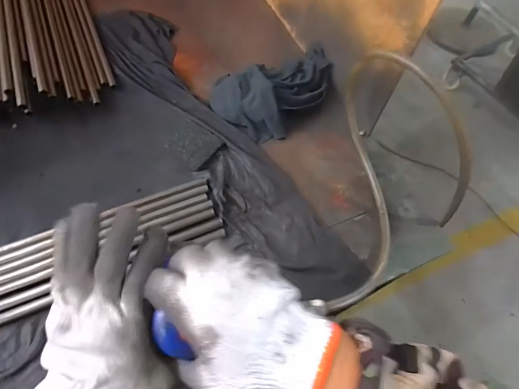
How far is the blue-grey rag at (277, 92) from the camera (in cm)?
58.1
